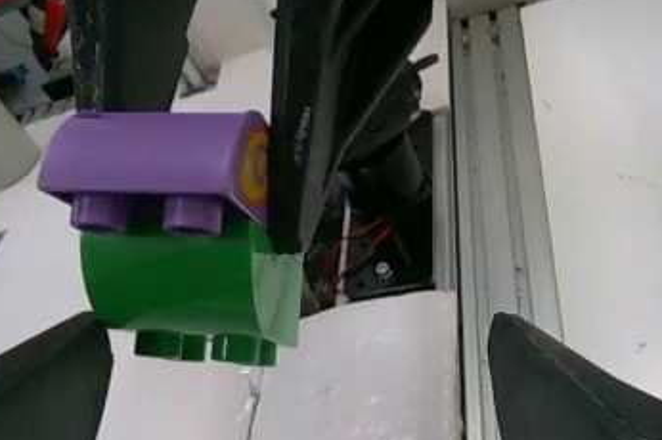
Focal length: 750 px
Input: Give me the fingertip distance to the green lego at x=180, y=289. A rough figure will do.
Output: 3 centimeters
